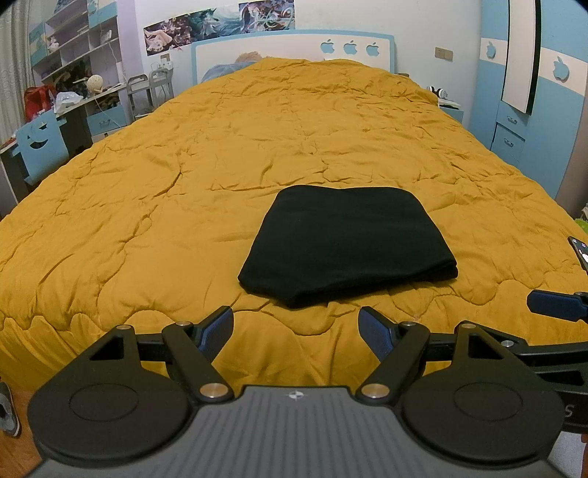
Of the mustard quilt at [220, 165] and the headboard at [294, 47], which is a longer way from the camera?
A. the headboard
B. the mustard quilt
A

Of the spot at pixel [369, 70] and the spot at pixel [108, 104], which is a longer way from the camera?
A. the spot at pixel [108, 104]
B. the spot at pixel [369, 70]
A

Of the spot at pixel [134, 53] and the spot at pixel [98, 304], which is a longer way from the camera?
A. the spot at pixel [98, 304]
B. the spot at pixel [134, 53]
B

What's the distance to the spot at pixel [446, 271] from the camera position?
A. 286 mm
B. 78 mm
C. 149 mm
A

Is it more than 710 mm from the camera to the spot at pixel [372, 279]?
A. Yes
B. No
B

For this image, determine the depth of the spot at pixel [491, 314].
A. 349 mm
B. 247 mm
B

